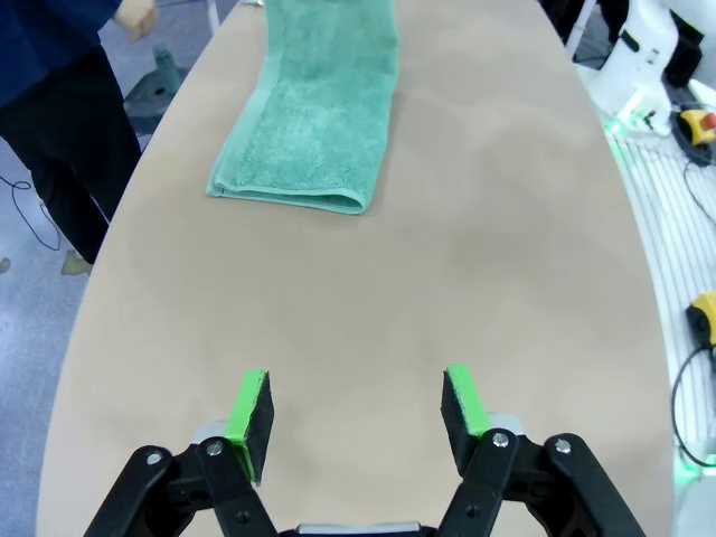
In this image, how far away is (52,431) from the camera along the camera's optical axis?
283 mm

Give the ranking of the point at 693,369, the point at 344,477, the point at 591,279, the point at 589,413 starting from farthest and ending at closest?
1. the point at 693,369
2. the point at 591,279
3. the point at 589,413
4. the point at 344,477

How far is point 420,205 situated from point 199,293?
0.23 m

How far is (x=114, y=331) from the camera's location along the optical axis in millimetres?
330

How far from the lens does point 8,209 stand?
1.47 m

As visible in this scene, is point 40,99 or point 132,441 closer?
point 132,441

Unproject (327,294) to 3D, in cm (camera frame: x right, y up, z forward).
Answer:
(-2.6, -1.7, 35.3)

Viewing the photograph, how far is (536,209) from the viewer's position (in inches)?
15.90

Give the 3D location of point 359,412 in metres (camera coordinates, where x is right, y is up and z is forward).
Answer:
(0.002, -0.108, 0.309)

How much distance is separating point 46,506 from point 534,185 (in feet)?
1.98

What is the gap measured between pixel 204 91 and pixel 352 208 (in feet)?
0.94

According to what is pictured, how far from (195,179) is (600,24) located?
2655 millimetres

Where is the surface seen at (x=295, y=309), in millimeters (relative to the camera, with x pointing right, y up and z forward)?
(-52, -29, 346)

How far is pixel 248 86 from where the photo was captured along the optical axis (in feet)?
1.59

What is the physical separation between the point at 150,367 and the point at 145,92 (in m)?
1.23

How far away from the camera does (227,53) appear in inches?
20.75

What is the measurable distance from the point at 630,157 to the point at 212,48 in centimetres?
78.6

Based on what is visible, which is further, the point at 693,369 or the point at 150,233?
the point at 693,369

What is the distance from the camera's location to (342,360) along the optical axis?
1.075 ft

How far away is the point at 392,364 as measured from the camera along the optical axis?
327mm

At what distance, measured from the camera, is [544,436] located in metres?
0.30

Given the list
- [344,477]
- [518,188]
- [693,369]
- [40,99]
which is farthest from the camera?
[40,99]

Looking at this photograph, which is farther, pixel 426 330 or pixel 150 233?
pixel 150 233
